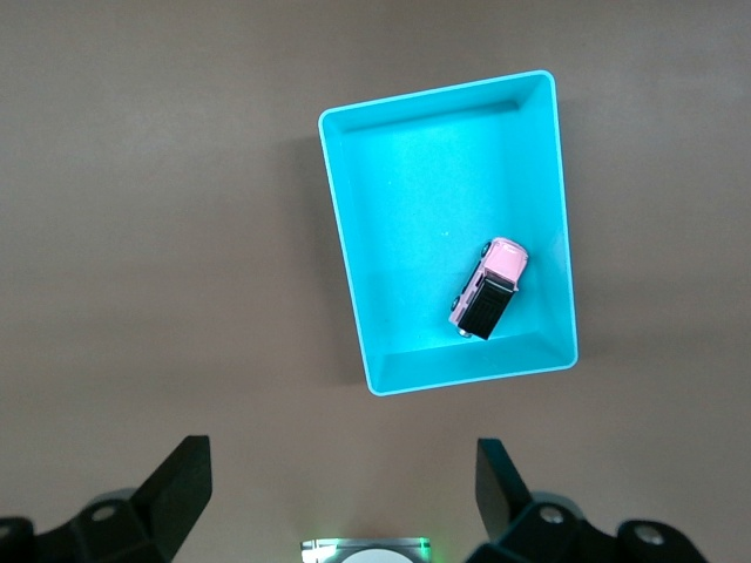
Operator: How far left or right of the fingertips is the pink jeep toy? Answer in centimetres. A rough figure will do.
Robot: Seen from the wrist camera, the pink jeep toy is offset from the fingertips by 14 centimeters to the right.
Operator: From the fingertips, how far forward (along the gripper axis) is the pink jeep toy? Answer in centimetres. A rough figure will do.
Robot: Counting only the direction the gripper points, the pink jeep toy is ahead of the jaw tips by 39 centimeters.
